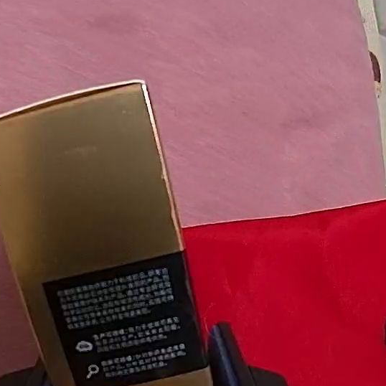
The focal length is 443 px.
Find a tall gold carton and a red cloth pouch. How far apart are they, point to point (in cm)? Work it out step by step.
Tall gold carton: pixel (95, 265), depth: about 8.8 cm
Red cloth pouch: pixel (319, 300), depth: about 15.2 cm
Difference across the image: about 7.7 cm
Depth difference = 15.2 - 8.8 = 6.4 cm
Distance = sqrt(difference across the image^2 + depth difference^2) = sqrt(7.7^2 + 6.4^2) = 10.0 cm
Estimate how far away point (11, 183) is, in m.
0.084
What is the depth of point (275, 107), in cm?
30.9
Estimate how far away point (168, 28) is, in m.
0.268
